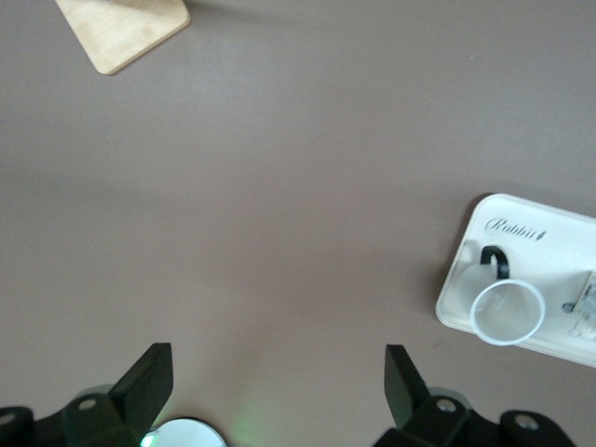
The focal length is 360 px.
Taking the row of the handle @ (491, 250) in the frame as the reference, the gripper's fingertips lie below it.
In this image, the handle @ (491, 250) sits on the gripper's right.
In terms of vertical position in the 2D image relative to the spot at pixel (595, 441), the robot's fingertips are further up.
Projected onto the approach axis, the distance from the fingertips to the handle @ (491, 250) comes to 345 mm.
